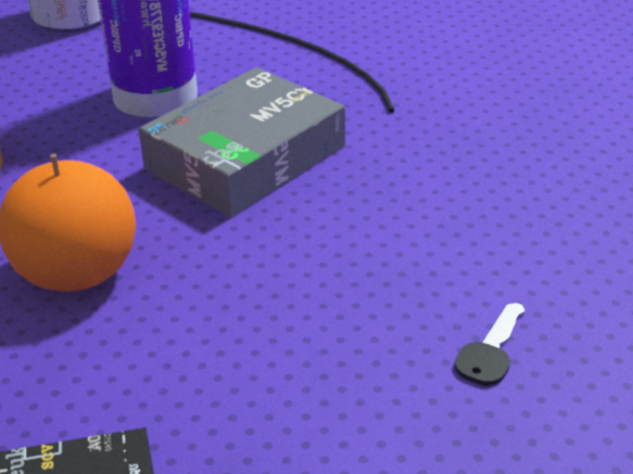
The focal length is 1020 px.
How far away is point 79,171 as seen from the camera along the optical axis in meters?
0.45

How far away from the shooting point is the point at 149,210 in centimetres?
51.9

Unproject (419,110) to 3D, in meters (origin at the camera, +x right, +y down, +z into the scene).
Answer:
(0.060, -0.074, 0.594)

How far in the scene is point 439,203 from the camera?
0.52m

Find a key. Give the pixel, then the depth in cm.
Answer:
(489, 351), 43.1 cm

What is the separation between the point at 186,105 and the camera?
54.9cm

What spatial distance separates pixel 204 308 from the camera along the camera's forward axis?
46.0cm

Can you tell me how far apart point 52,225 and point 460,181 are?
0.21 m

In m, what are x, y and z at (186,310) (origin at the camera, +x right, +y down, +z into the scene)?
(-0.058, 0.033, 0.459)

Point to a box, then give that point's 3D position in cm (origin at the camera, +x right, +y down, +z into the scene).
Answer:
(242, 139), at (-3.8, -5.0, 52.2)

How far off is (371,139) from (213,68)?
126 millimetres

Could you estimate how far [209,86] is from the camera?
24.39 inches

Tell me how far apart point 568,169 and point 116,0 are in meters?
0.26

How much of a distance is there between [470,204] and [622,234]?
76 millimetres

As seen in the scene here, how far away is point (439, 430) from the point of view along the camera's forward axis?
0.40 meters

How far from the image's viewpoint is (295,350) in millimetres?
438
